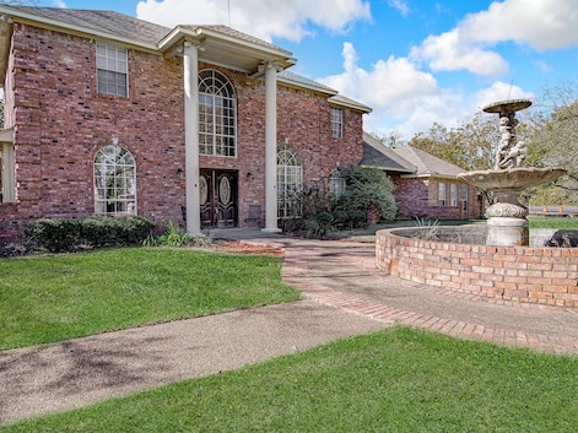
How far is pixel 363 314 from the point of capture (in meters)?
5.01

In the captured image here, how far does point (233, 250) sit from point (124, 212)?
467 centimetres

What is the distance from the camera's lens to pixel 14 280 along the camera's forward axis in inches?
252

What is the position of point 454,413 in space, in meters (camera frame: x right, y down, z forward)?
(1.12, 1.34, 2.74)

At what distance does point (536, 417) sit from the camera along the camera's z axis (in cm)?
271

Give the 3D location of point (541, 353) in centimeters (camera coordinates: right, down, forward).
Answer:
(232, 127, 375)

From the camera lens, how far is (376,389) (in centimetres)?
307

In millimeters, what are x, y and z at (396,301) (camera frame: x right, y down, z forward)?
(1498, 1182, 5599)

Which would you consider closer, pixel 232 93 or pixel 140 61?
pixel 140 61

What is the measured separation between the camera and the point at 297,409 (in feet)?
9.16

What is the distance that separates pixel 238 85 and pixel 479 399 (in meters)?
14.4

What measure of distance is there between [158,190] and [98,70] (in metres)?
4.11

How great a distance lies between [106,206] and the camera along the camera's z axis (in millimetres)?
12248

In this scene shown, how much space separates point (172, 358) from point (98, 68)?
11378 mm

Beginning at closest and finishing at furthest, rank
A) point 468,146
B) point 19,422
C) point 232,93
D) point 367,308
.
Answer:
point 19,422 → point 367,308 → point 232,93 → point 468,146

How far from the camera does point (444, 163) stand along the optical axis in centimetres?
2725

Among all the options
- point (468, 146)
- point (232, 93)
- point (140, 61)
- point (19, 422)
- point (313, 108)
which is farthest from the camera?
point (468, 146)

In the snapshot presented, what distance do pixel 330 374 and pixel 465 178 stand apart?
571cm

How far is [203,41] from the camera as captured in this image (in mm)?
12661

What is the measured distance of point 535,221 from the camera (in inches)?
770

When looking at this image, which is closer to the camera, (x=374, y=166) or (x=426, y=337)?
(x=426, y=337)

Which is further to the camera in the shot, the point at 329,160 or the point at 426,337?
the point at 329,160

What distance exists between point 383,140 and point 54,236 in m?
44.2
